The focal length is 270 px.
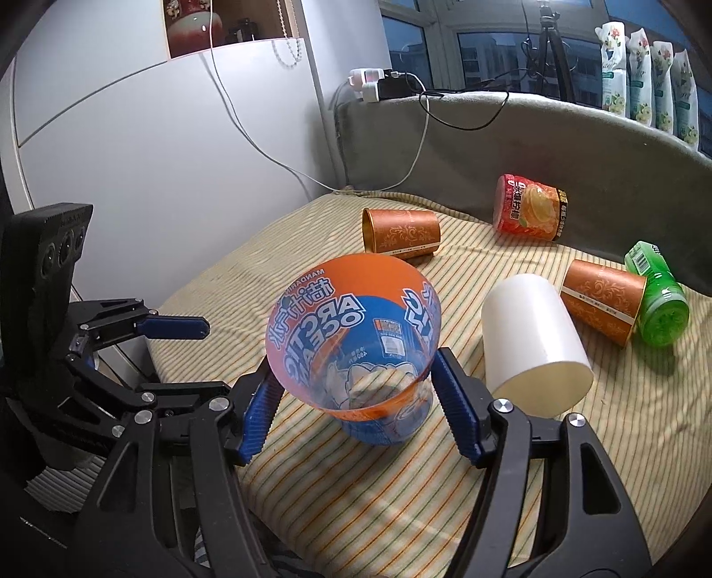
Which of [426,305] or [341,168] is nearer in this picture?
[426,305]

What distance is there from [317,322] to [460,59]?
1.27 meters

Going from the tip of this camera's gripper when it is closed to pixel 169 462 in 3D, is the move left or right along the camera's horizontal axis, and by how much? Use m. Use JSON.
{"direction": "left", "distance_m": 0.057}

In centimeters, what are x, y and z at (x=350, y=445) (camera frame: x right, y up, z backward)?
(-0.5, -11.5, -16.7)

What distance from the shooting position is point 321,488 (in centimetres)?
14.2

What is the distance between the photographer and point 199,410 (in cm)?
6.7

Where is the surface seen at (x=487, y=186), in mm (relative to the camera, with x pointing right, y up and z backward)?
(206, 150, -382)

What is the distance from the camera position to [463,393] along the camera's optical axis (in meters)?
0.08

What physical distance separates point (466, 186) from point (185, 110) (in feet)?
1.64

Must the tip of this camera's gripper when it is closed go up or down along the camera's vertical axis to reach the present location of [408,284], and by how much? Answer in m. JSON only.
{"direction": "up", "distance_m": 0.035}

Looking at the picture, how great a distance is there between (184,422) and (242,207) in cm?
49.5

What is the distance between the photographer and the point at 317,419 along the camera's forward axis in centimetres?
18.8

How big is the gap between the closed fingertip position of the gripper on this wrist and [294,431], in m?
0.10

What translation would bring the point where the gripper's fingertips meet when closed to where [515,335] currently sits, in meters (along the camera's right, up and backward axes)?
(0.094, 0.004, -0.014)

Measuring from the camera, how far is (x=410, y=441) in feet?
0.53

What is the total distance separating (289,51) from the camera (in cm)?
41.8

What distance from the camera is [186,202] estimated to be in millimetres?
401

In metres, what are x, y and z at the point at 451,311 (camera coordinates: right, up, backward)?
(0.092, -0.029, -0.256)

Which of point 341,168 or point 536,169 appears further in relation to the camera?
point 341,168

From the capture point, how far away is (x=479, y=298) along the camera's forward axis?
0.26 m

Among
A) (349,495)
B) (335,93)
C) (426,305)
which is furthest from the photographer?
(335,93)

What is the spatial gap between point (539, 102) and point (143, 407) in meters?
0.50

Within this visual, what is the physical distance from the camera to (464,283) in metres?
0.28

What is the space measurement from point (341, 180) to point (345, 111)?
0.17 metres

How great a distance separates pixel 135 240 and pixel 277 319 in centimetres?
42.4

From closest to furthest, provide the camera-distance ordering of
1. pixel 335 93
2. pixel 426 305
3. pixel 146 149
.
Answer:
pixel 426 305 → pixel 146 149 → pixel 335 93

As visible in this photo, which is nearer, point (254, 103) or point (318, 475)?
point (318, 475)
